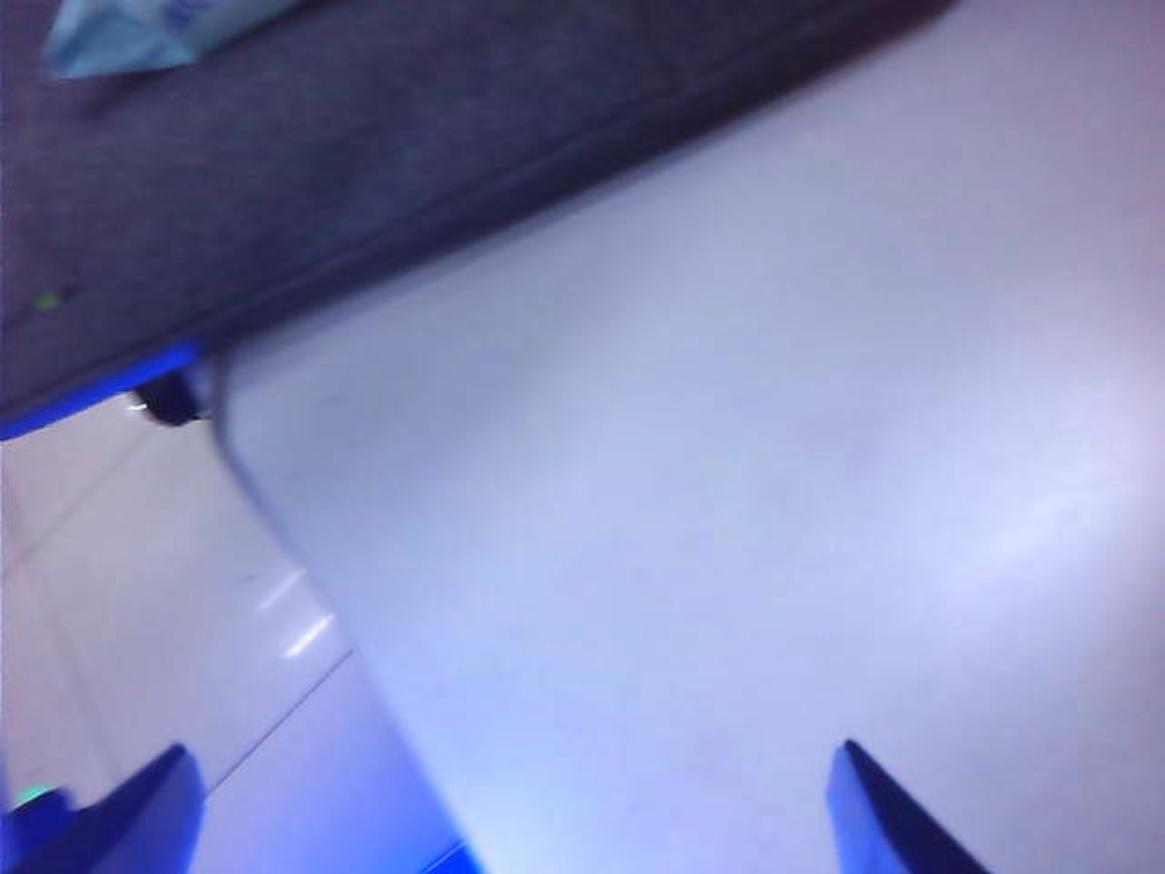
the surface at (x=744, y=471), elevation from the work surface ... 0.000 m
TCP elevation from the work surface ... 0.126 m
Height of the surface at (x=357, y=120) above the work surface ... 0.025 m
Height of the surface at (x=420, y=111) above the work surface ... 0.024 m
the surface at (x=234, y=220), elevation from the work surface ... 0.027 m
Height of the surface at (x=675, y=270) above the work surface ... 0.000 m
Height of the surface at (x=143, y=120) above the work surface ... 0.034 m
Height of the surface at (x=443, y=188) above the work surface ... 0.022 m
